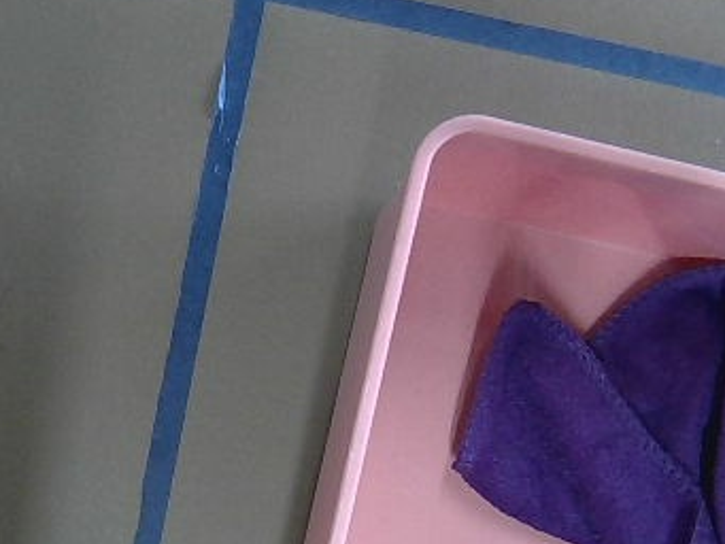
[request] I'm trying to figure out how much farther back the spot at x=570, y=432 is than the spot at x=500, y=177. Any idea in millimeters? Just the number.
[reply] 51
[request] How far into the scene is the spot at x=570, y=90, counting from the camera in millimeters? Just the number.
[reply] 358
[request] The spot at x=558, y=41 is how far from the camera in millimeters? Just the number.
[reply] 357
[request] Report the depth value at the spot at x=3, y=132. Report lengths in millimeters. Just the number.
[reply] 329
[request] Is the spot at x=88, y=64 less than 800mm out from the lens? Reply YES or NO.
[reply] YES
